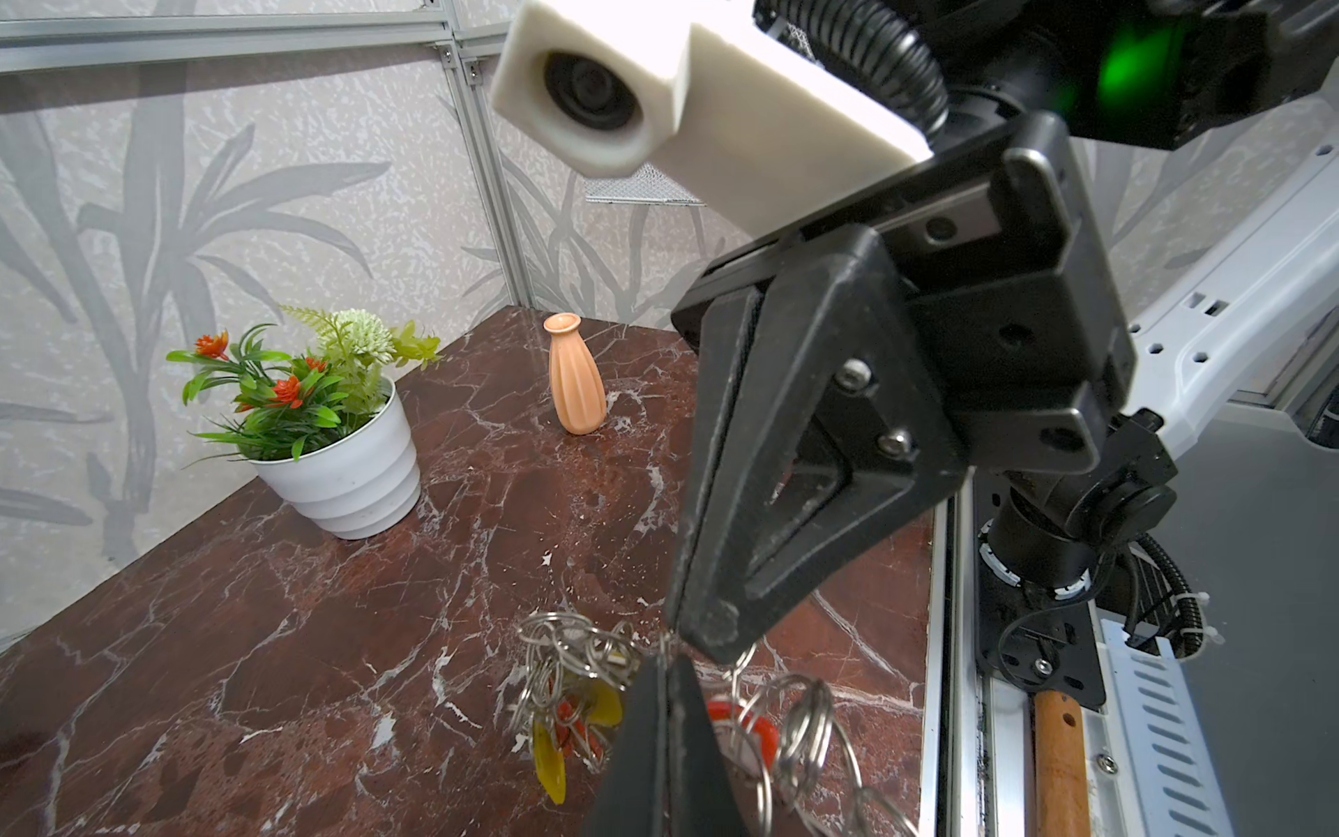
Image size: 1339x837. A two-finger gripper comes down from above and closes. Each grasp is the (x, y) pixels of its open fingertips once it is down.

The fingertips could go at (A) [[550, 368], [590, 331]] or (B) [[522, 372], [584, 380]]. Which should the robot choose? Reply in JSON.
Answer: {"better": "A", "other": "misses"}

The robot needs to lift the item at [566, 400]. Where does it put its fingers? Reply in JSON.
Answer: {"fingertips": [[541, 357], [595, 345]]}

